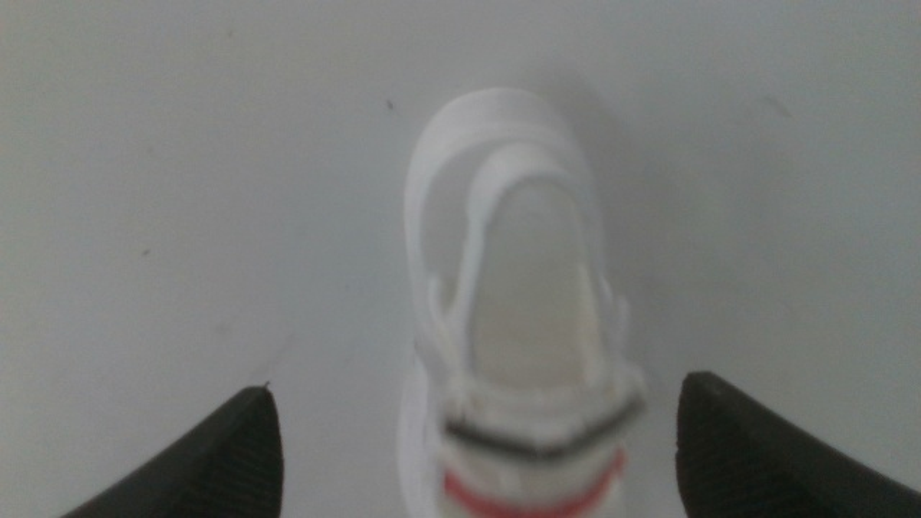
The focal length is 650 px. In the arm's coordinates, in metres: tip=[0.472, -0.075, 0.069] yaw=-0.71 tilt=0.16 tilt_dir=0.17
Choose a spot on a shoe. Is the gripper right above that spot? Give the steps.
Shoe: at (520, 288)
Spot straight below the gripper: (457, 317)
Error right in the picture: about 0.017 m
Error up in the picture: about 0.007 m
Picture right, in the arm's axes = (cos(yaw), sin(yaw)) = (cos(-0.71), sin(-0.71)) = (0.758, -0.652)
Picture up, in the arm's axes = (-sin(yaw), cos(yaw)) = (0.652, 0.758)
Move = error right * picture right + error up * picture up = 0.017 * (0.758, -0.652) + 0.007 * (0.652, 0.758) = (0.017, -0.006) m
Target = tip + move = (0.472, -0.075) + (0.017, -0.006) = (0.489, -0.081) m
Length of the move = sqrt(0.017^2 + (-0.006)^2) = 0.018 m
Lined up (within 0.02 m)? 0.018 < 0.02, so yes
